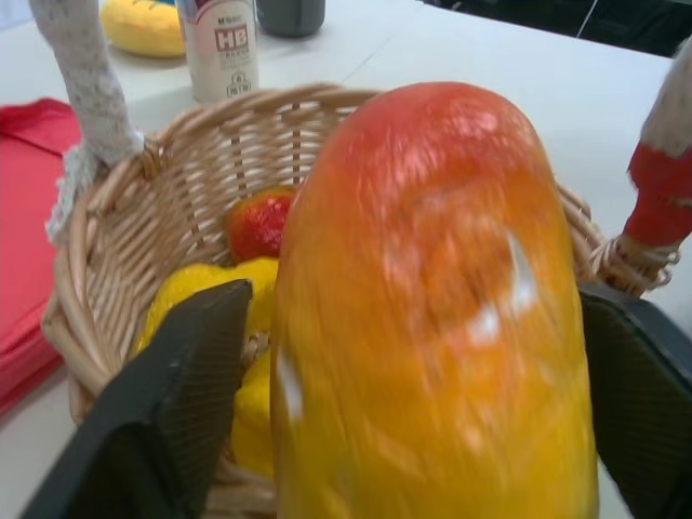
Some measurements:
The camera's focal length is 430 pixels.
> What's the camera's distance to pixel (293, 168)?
Approximately 24.1 centimetres
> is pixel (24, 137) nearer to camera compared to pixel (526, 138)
No
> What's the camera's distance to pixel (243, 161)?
Approximately 22.9 centimetres
